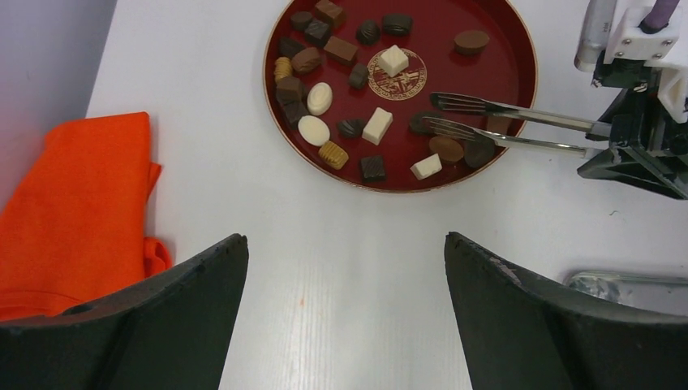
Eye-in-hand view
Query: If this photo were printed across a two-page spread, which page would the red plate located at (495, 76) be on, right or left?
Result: Right.
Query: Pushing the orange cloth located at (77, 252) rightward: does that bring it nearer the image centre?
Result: Yes.
